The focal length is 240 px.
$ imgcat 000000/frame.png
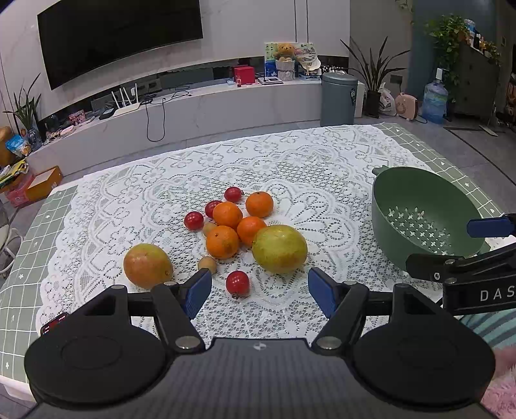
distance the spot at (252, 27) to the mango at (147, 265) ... 70.5 inches.
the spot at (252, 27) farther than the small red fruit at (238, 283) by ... 42.2 inches.
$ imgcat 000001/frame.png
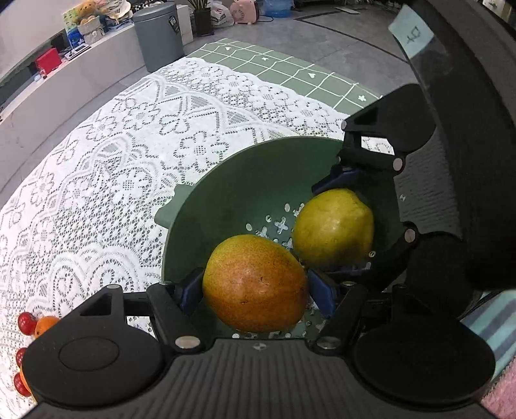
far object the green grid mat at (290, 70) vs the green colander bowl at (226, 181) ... The green grid mat.
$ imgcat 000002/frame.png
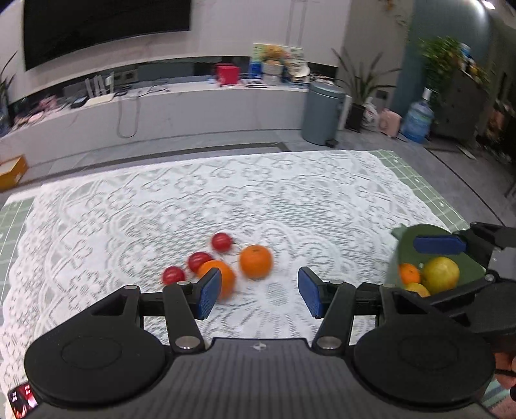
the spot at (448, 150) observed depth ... 82.6 inches.
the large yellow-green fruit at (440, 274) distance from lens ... 11.0 inches.
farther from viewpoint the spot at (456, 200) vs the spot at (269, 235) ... The spot at (456, 200).
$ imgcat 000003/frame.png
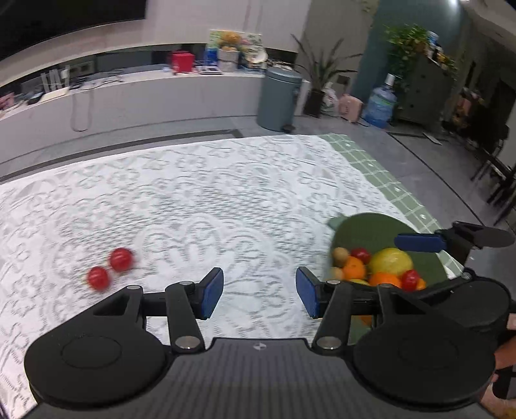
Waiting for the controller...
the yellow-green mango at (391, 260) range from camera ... 11.5 inches.
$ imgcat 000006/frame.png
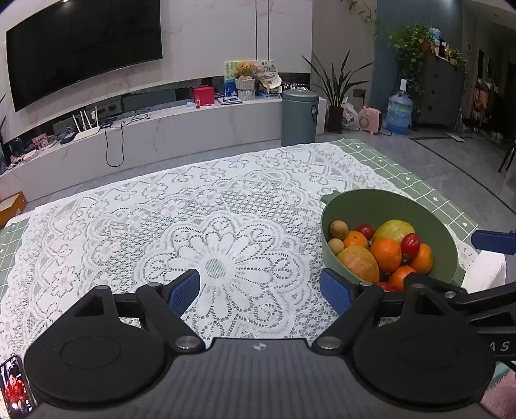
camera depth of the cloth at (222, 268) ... 13.0 inches.
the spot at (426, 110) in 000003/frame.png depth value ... 92.9 inches.
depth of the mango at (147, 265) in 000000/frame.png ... 10.9 inches.
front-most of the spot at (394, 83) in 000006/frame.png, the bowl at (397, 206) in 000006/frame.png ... The bowl at (397, 206) in 000006/frame.png.
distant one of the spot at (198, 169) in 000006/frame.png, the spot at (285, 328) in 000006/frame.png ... The spot at (198, 169) in 000006/frame.png.
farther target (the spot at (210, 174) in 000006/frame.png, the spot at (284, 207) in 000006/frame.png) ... The spot at (210, 174) in 000006/frame.png.
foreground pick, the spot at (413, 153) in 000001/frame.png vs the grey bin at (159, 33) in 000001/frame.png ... The spot at (413, 153) in 000001/frame.png.
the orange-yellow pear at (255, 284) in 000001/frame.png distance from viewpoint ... 4.6 inches.
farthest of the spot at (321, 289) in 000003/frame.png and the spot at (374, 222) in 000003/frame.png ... The spot at (374, 222) in 000003/frame.png.
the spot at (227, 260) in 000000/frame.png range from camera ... 13.3 inches.
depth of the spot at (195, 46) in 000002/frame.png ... 50.5 inches.
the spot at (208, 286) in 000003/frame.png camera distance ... 4.3 inches.
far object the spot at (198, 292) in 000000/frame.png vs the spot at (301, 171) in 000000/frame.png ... The spot at (301, 171) in 000000/frame.png.
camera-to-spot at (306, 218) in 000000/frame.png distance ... 15.4 inches.
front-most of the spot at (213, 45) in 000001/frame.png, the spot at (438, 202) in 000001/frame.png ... The spot at (438, 202) in 000001/frame.png.
